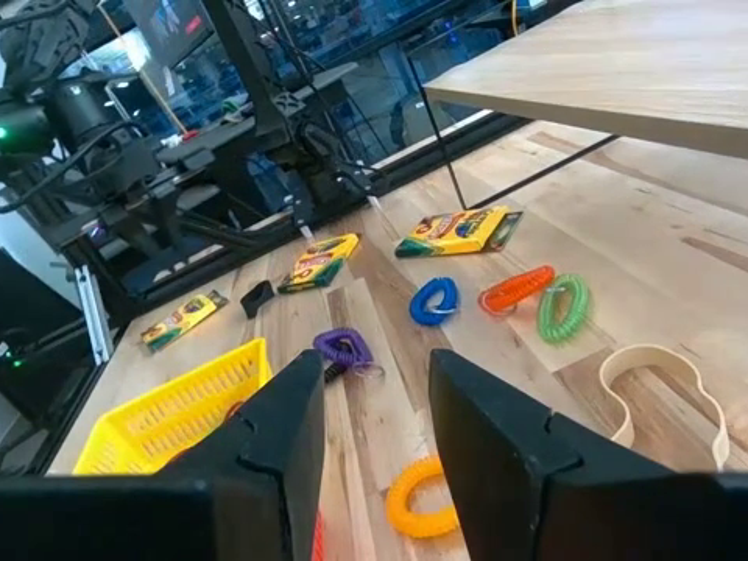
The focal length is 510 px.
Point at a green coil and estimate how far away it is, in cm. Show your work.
Location: (561, 329)
Opposite edges: (538, 309), (588, 309)
Size in the image = 588 − 538 = 50 px
Real size ≈ 3.2 cm
Distance = focal length × real size ÷ size in the image = 510 × 3.2 ÷ 50 = 32.6 cm
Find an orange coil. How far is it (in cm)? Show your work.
Location: (522, 285)
Opposite edges: (482, 307), (554, 270)
Size in the image = √((554 − 482)² + (307 − 270)²) = 81 px
Real size ≈ 5.8 cm
Distance = focal length × real size ÷ size in the image = 510 × 5.8 ÷ 81 = 36.5 cm
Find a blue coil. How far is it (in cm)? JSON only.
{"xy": [429, 317], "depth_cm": 40.6}
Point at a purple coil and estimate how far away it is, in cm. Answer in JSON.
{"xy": [352, 352], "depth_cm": 41.1}
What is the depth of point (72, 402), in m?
0.604
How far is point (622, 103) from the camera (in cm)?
23.0
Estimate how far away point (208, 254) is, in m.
0.808
